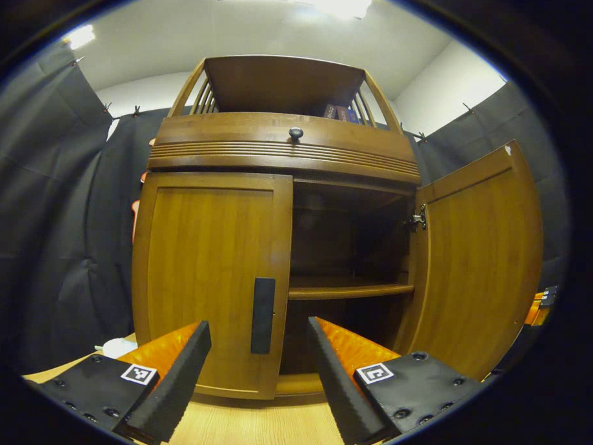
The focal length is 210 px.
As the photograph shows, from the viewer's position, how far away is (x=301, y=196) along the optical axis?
501 millimetres

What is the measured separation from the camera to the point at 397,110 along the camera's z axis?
1365 mm

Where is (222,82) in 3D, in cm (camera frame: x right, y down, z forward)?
(-25.4, -64.8, 61.0)

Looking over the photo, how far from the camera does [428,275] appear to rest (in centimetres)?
32.3

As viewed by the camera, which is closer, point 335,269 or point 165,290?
point 165,290

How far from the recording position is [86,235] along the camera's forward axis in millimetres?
599

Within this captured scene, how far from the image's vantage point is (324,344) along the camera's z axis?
105mm

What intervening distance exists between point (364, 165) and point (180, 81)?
1.601m

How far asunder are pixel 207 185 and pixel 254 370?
1.314 feet

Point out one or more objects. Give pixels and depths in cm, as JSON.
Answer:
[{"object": "dark upright handle", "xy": [263, 314], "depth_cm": 28.1}, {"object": "brown wooden shoe cabinet", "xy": [288, 151], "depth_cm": 35.7}]

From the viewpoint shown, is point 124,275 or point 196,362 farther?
point 124,275

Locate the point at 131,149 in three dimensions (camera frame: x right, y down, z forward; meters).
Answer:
(-0.870, -0.479, 0.797)

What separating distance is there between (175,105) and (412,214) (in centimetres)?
63.1

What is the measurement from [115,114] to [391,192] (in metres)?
1.670

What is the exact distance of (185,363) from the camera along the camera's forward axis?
0.071 metres

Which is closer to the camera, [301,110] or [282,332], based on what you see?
[282,332]

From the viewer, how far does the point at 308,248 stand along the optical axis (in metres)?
0.706

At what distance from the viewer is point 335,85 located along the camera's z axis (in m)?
0.657
